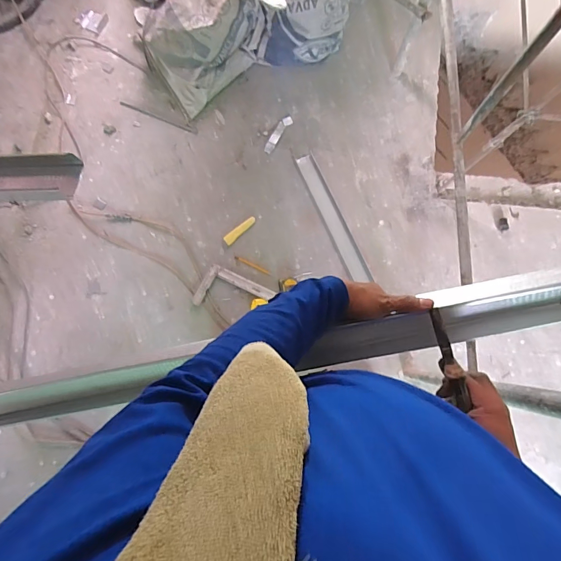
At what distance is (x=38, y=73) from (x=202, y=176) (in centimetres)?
74.5

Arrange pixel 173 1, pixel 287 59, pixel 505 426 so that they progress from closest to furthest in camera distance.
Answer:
pixel 505 426 → pixel 173 1 → pixel 287 59

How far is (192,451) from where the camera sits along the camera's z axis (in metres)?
0.20

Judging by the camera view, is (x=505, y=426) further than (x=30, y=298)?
No

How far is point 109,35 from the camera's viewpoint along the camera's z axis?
150.5cm

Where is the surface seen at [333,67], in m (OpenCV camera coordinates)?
(0.200, -0.803, 1.439)

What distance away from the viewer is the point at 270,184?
139.1 cm

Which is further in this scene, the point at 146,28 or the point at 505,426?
the point at 146,28

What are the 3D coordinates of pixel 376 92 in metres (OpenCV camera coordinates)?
(0.357, -0.701, 1.429)

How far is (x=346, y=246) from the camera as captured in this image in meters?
1.33

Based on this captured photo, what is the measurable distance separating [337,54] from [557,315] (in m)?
1.29

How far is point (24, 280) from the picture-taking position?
4.274 feet

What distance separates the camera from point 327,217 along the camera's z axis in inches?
53.06

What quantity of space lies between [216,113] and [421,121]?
0.75m

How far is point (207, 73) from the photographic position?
1.34 metres

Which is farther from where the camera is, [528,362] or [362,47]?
[362,47]

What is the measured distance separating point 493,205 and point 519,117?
460mm

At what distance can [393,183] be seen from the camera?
4.496 feet

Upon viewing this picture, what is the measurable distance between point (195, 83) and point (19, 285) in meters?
0.92

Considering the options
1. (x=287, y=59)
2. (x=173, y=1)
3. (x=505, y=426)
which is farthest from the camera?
(x=287, y=59)

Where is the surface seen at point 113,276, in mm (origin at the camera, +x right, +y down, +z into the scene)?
(-577, -13, 1320)

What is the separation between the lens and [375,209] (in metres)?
1.36

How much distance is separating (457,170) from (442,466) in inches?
32.70
